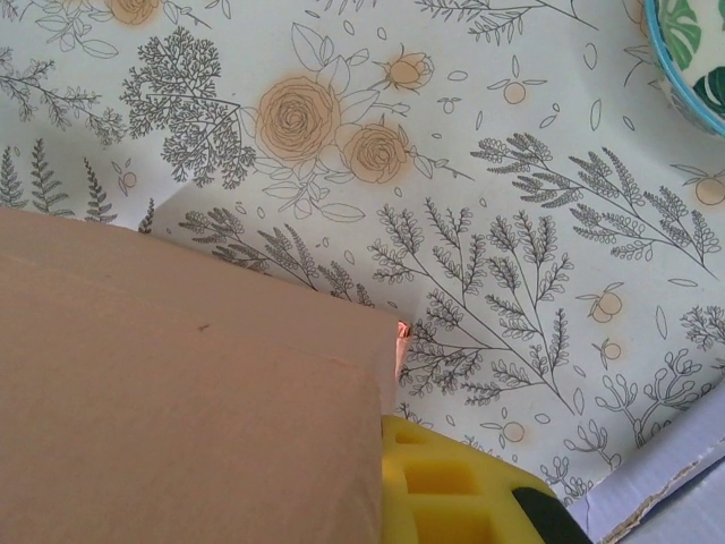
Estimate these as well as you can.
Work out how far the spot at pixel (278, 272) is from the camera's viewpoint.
0.211 m.

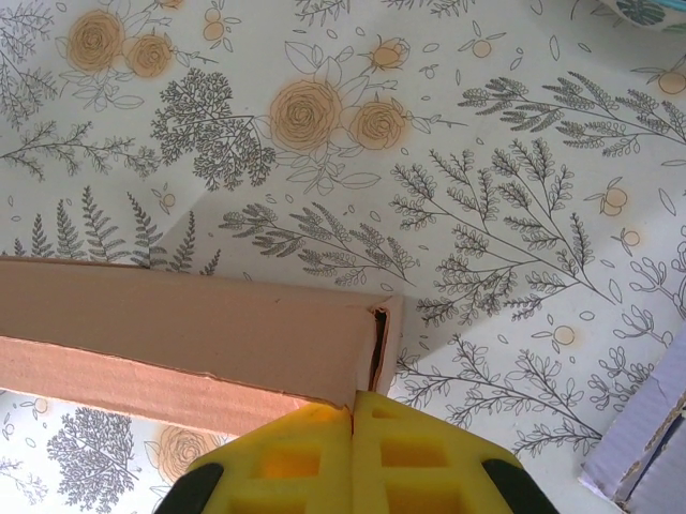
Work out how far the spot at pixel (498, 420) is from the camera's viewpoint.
0.199 m.

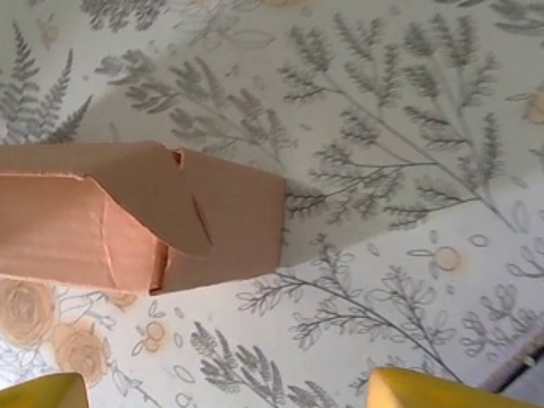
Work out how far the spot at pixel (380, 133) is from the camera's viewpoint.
0.256 m.

